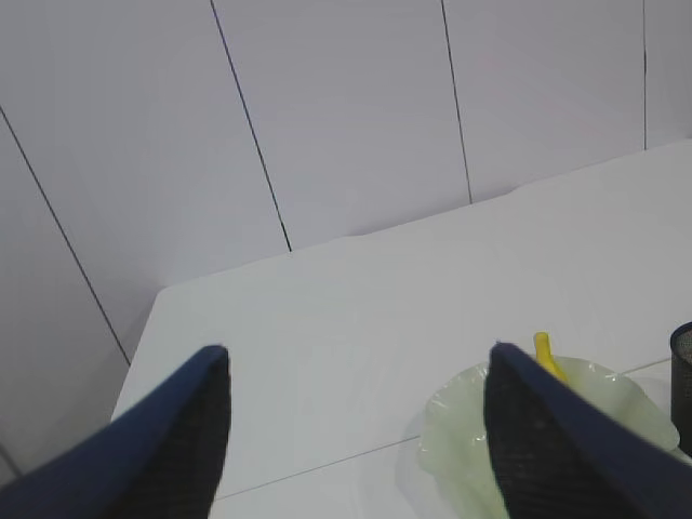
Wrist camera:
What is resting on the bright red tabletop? The tabletop is white, with a bowl on it.
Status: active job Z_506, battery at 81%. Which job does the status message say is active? The active job is Z_506.
The spot at (276,258) — depth? 42.6 inches.
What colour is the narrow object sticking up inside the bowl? The narrow object is yellow.
Given 100 inches, is the spot at (137,214) nearer the camera than that? Yes or no? Yes.
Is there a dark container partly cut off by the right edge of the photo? Yes, there is.
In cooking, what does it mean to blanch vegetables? It means briefly boiling them and then cooling them quickly in ice water.
Say the depth of the spot at (455,433). 20.5 inches.
